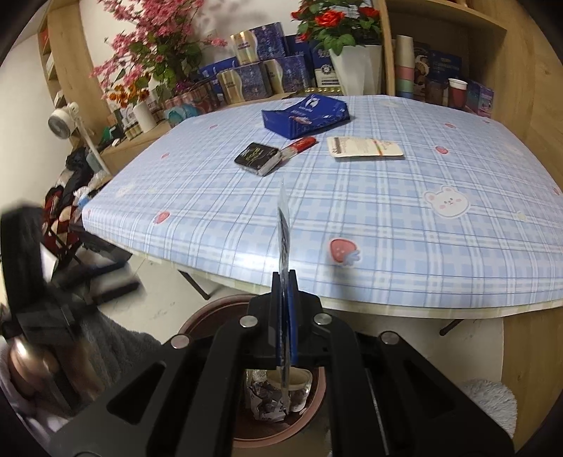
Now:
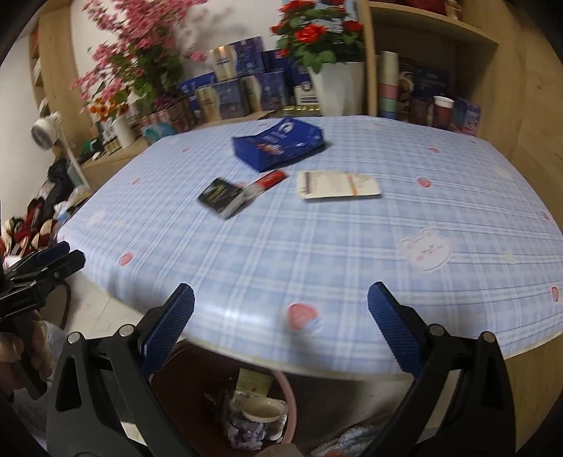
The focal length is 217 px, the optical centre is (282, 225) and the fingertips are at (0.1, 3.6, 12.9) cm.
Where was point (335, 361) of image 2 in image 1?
[374, 292]
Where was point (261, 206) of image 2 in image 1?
[296, 165]
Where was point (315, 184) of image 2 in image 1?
[345, 146]
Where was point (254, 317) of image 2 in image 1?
[297, 252]
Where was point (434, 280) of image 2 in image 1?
[456, 225]
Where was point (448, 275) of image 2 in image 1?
[468, 222]
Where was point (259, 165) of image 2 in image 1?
[290, 133]
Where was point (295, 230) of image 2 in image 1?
[329, 182]
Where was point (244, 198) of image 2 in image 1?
[279, 158]
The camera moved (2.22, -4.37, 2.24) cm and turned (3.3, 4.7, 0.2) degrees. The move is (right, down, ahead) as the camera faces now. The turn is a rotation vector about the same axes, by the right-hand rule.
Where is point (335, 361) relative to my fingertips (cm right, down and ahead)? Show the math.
In image 1: (374, 292)
Lens distortion: too large to triangulate
Estimated depth ≈ 14.7 cm
Right of the camera ≈ 4.3 cm
Down from the camera ≈ 11.1 cm
Offset = (right, down, depth) - fingertips = (4.3, 11.1, 14.7) - (0.1, 3.6, 12.9) = (4.2, 7.5, 1.8) cm
Between the fingers? no
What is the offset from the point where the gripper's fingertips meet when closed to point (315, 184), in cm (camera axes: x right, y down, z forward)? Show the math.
In image 1: (345, 146)
Lens distortion: too large to triangulate
Estimated depth ≈ 28.3 cm
Right of the camera ≈ 4.5 cm
Down from the camera ≈ -5.4 cm
Offset = (right, down, depth) - fingertips = (4.5, -5.4, 28.3) - (0.1, 3.6, 12.9) = (4.4, -9.0, 15.4) cm
Between the fingers? no
